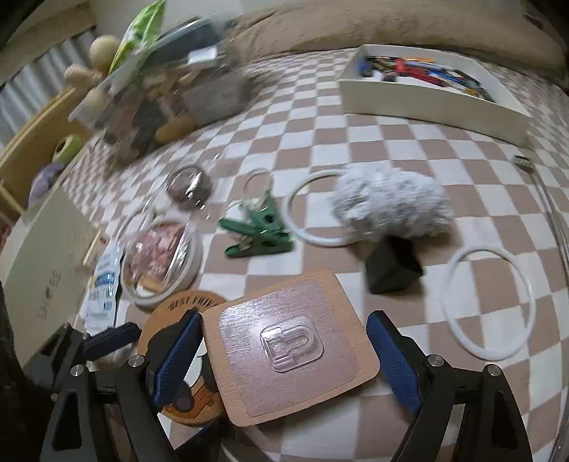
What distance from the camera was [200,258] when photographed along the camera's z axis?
0.182 m

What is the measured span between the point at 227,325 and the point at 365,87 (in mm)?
288

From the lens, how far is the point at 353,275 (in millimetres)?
140

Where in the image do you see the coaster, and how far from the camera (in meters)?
(178, 307), 0.146 meters

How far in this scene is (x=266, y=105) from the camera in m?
0.355

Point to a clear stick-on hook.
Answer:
(289,349)

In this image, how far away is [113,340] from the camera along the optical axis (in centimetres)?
12.9

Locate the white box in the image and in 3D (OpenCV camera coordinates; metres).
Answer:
(426, 104), at (0.169, -0.158, 0.211)

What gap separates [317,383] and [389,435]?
56 millimetres

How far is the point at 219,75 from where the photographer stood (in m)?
0.327

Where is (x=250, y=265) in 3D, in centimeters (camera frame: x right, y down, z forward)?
(-2.5, 2.5, 16.6)

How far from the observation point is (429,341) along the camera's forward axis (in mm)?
101

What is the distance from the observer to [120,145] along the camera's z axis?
398 millimetres

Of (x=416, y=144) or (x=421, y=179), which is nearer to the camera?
(x=421, y=179)

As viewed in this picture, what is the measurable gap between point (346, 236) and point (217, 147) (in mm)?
232

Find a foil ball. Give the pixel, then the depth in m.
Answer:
[388,205], 0.115 m

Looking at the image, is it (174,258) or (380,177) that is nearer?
(380,177)

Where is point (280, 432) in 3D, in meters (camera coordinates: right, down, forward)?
(-0.002, 0.108, 0.090)

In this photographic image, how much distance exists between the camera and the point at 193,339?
0.094 m

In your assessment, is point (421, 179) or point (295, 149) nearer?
point (421, 179)

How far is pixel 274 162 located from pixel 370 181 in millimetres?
139

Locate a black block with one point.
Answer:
[393,269]
